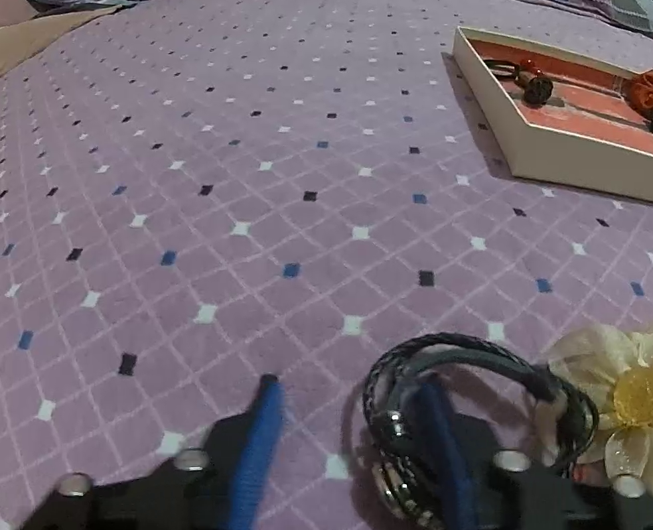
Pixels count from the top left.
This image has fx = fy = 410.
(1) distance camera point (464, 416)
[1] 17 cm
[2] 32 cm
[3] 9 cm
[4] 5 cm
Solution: [3] 9 cm
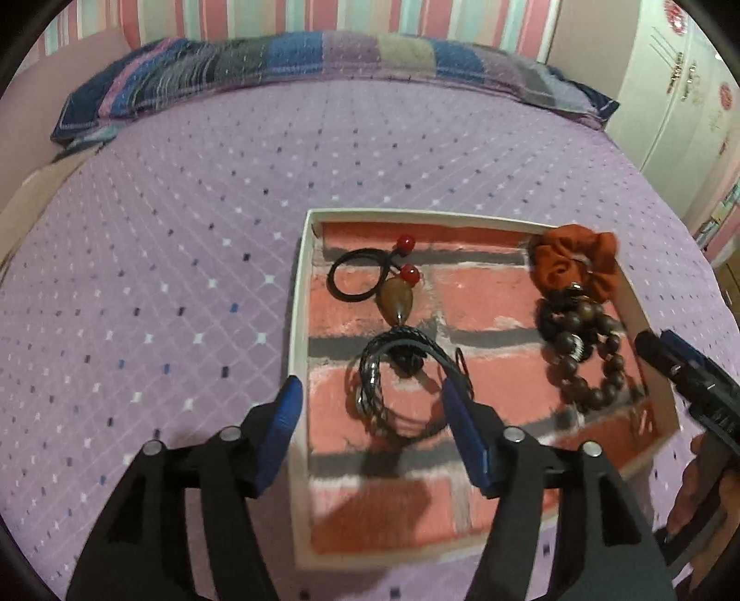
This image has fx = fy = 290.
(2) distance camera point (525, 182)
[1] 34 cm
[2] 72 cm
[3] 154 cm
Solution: [1] 34 cm
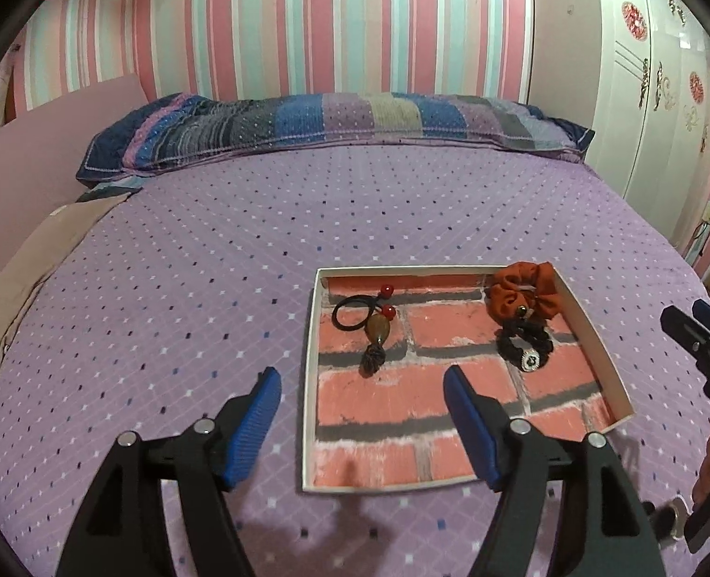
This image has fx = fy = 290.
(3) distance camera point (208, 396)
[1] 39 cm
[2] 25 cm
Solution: [2] 25 cm
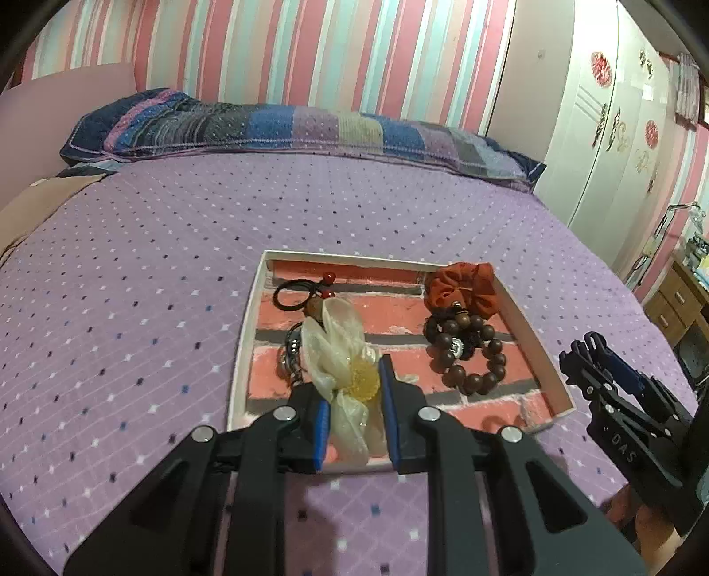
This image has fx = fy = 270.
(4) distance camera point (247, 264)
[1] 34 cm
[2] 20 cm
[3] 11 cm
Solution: [1] 34 cm
